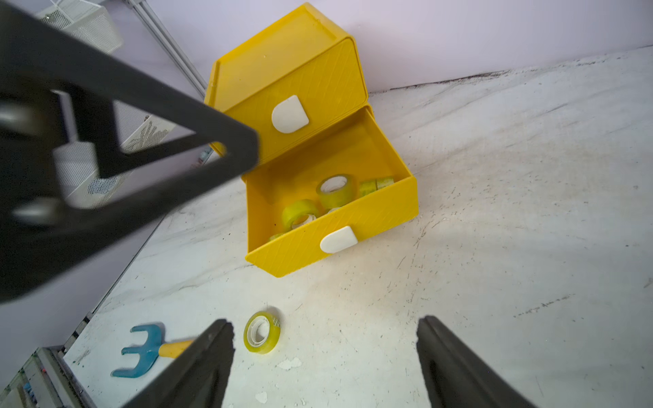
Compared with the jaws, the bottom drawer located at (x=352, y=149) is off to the right.
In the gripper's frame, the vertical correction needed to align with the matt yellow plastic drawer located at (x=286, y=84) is 81 mm up.
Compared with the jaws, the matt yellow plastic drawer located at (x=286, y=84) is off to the left.
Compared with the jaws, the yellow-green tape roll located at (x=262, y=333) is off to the left.
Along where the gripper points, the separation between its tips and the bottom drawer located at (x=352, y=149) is 277 mm.
